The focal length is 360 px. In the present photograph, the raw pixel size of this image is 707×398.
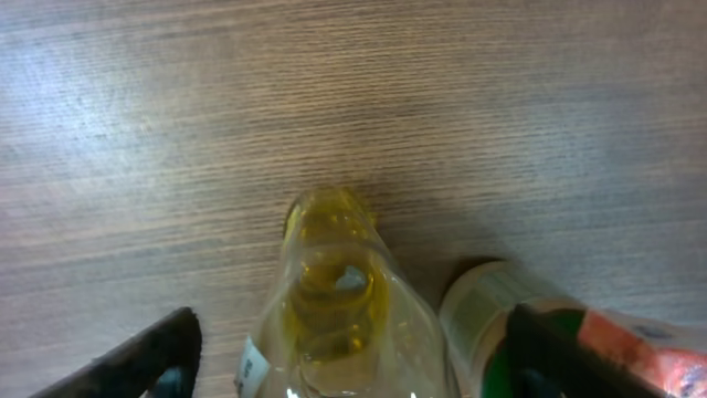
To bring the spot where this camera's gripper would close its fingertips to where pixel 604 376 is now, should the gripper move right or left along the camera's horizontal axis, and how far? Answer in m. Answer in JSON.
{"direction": "right", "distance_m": 0.046}

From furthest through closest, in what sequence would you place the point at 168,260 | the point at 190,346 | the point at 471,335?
the point at 168,260 → the point at 471,335 → the point at 190,346

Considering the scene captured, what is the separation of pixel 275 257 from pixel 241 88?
3.46 inches

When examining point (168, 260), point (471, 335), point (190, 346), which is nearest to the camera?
point (190, 346)

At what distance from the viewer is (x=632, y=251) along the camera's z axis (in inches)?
8.32

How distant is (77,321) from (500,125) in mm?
249

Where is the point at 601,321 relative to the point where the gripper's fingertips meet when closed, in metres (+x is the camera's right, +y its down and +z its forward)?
(0.074, 0.002, 0.010)

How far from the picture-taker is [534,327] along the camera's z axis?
85 millimetres

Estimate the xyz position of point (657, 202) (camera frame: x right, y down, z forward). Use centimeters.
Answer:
(17.7, 0.2, 20.7)

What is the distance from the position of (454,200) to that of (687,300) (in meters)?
0.168

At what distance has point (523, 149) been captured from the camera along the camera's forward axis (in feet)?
0.635

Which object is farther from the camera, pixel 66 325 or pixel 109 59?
pixel 66 325

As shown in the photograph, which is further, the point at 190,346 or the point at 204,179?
the point at 204,179

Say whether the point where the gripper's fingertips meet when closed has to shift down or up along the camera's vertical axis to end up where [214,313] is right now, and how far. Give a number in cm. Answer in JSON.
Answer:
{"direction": "down", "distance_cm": 2.9}

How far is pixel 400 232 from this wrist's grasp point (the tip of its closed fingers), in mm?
106

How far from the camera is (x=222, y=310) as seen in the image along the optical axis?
0.196 meters

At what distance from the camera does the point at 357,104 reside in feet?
0.596

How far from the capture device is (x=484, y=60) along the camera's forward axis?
7.20 inches

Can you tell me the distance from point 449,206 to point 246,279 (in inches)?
4.59

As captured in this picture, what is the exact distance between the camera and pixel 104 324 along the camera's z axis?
192mm

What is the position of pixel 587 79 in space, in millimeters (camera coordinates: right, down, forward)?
(124, -64, 189)

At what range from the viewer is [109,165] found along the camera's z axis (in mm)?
177

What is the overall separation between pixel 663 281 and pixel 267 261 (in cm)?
23.8

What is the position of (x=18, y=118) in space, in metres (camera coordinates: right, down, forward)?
(-0.160, -0.039, 0.169)

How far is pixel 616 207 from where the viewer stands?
0.672 ft

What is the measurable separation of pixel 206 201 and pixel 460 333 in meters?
0.143
